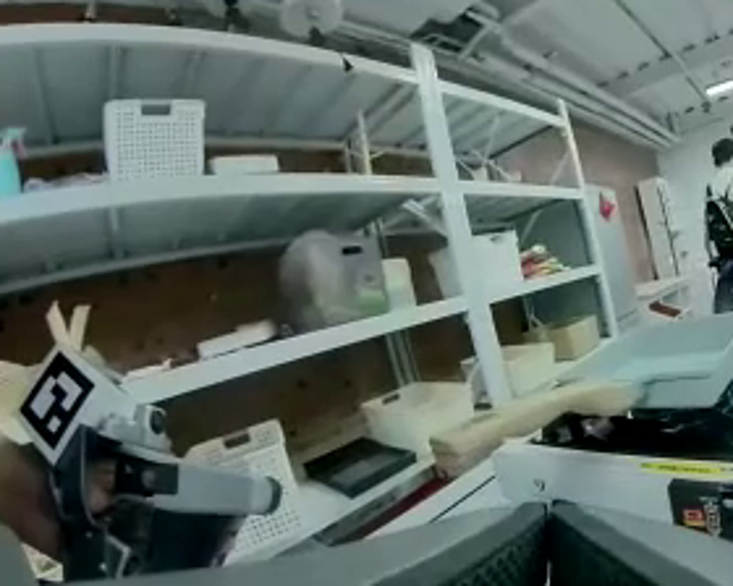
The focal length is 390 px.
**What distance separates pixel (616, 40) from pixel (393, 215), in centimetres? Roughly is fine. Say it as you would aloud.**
two hundred sixty-nine centimetres

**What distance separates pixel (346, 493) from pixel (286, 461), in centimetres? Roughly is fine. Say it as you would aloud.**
twenty-one centimetres

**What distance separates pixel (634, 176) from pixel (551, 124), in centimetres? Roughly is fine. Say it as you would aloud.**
three hundred two centimetres

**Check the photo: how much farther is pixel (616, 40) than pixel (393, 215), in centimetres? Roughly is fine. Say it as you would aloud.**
seventy-six centimetres

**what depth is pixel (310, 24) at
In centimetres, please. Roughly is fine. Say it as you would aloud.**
one hundred thirty-three centimetres

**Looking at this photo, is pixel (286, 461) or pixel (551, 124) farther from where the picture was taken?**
pixel (551, 124)

